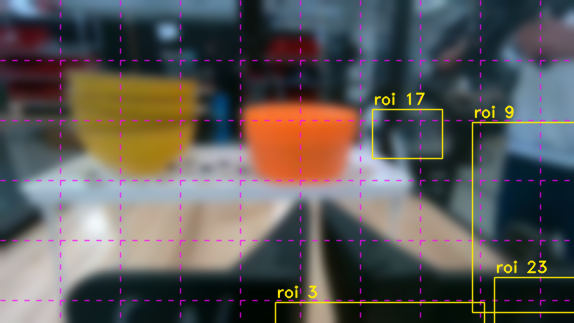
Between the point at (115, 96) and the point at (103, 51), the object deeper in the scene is the point at (103, 51).
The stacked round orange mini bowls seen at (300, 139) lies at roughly 25 centimetres from the camera.
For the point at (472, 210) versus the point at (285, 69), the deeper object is the point at (285, 69).
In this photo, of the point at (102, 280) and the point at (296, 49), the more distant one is the point at (296, 49).
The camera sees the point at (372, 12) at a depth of 430 centimetres.
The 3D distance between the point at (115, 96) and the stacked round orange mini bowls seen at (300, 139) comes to 16 centimetres.
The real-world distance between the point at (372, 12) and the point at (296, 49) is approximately 127 centimetres.
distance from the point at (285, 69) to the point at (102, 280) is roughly 458 centimetres
